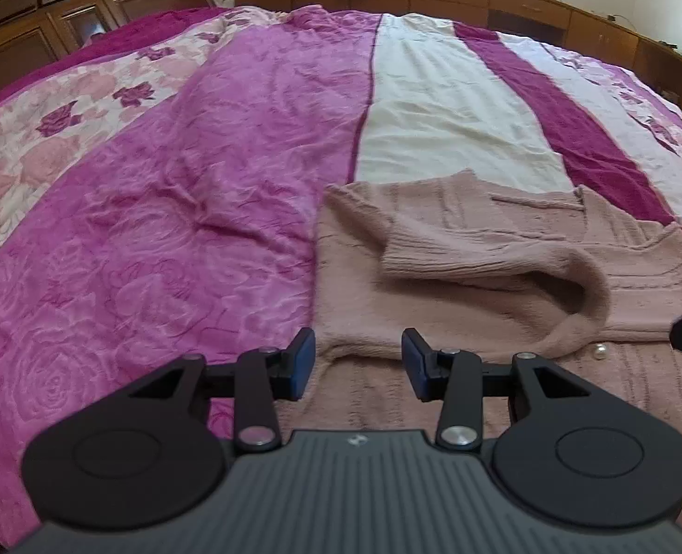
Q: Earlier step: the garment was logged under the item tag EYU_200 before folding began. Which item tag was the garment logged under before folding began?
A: EYU_200
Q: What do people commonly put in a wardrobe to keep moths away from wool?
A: Cedar blocks or lavender sachets
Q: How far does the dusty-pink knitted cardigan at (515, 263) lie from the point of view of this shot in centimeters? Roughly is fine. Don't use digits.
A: Twenty-one centimetres.
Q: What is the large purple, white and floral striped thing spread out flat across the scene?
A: It looks like a bedspread covering a bed.
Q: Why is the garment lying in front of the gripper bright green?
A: It isn't green; it's a dusty pink.
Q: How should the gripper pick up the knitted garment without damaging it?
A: Pinch a thick fold of the fabric gently and lift slowly so the knit doesn't snag or stretch.
